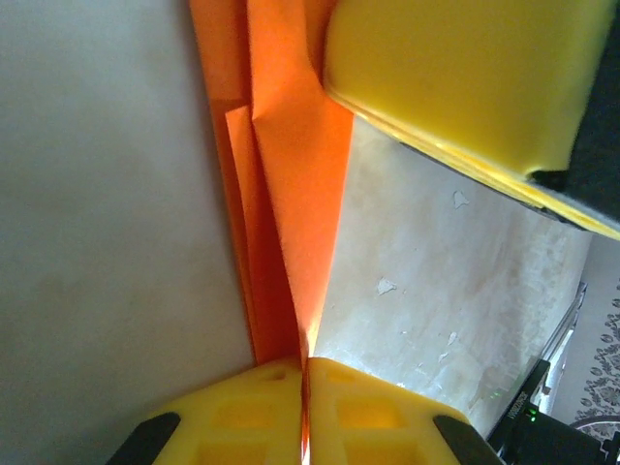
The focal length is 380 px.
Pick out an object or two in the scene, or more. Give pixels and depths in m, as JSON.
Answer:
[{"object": "creased paper", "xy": [291, 194], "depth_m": 0.076}]

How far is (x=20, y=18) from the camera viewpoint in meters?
0.044

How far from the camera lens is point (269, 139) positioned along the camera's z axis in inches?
2.71

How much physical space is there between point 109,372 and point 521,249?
0.243 m

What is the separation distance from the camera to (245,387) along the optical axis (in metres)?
0.073

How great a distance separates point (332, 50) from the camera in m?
0.065

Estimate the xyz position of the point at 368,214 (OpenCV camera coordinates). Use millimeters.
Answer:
(18, -6, 105)

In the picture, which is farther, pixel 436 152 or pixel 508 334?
pixel 508 334

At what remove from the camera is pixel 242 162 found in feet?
0.220

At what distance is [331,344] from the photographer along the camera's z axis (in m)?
0.108

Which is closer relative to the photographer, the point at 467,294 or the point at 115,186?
the point at 115,186

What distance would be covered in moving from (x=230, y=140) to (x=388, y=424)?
0.194ft

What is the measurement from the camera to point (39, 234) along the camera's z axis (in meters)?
0.051

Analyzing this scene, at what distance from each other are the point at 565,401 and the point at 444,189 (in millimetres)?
664

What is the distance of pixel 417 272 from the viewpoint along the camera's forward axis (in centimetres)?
13.7

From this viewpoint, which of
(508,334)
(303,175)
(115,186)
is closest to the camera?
(115,186)

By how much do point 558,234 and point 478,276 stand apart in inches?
7.04

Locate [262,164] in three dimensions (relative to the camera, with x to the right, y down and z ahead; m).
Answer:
(-0.008, -0.013, 0.070)
